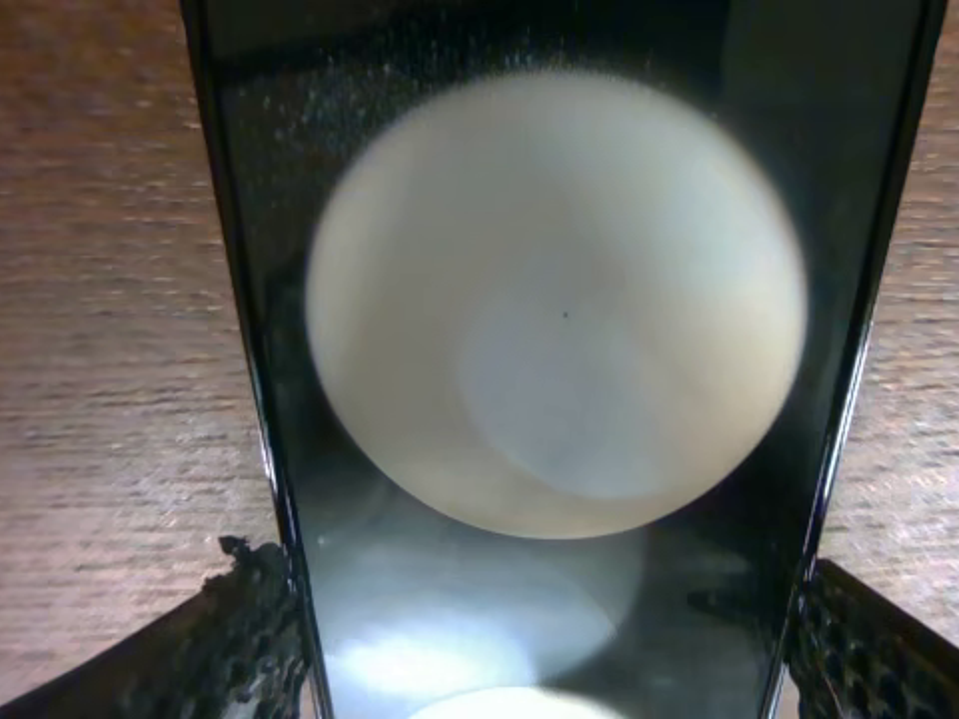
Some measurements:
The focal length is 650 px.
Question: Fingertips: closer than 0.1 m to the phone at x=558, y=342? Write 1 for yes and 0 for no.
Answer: 1

